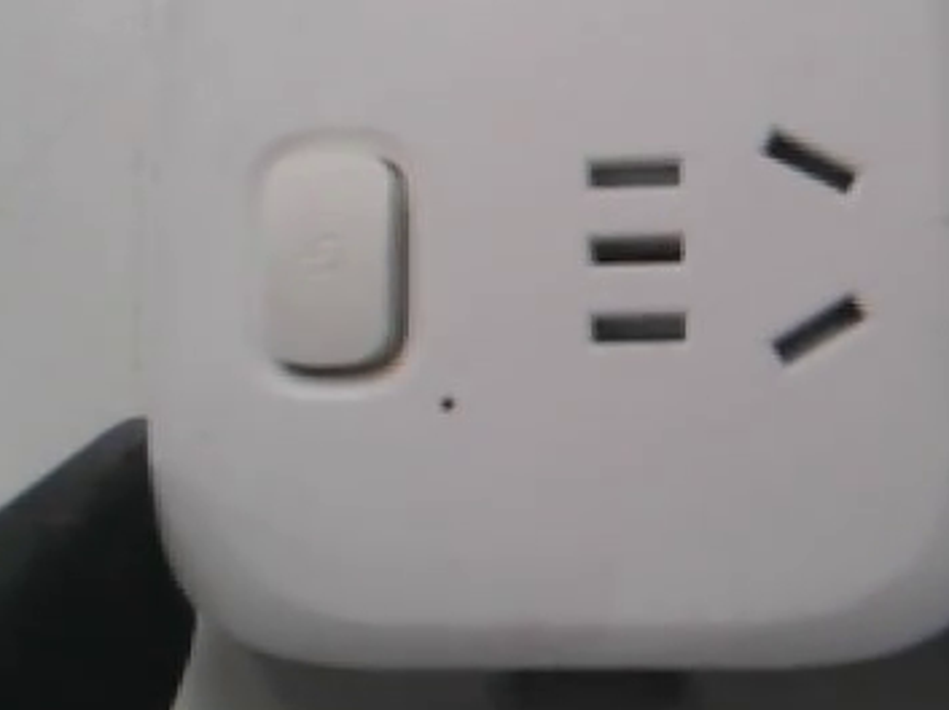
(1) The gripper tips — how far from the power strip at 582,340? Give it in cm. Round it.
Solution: ~3 cm
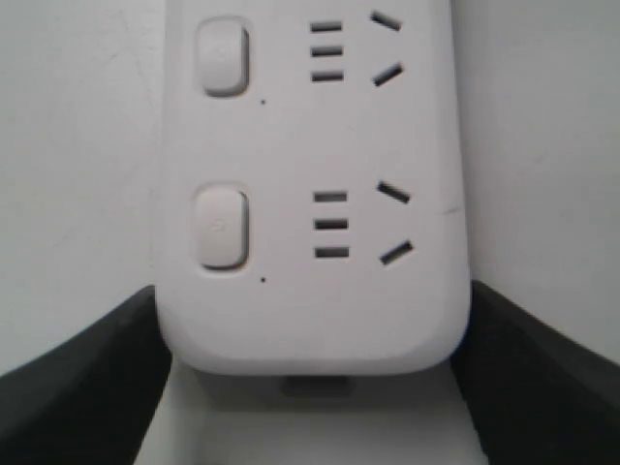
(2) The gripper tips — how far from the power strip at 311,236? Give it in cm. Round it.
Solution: ~4 cm
